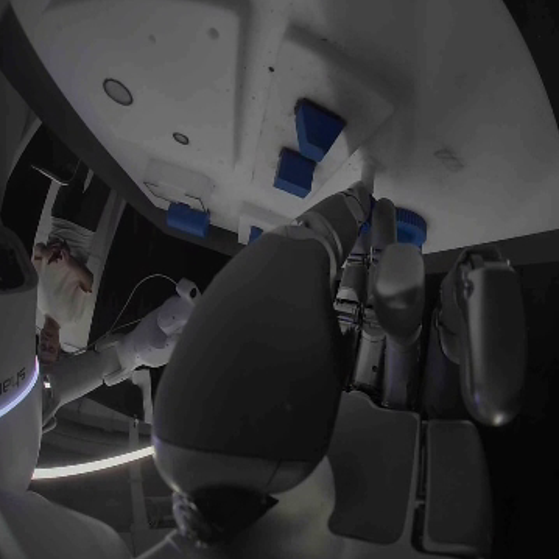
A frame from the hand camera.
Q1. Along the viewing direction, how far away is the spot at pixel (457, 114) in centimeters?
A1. About 6.1 cm from the camera.

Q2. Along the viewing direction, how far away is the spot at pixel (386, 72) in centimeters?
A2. About 6.2 cm from the camera.

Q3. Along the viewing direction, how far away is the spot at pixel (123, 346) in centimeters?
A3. About 50.4 cm from the camera.

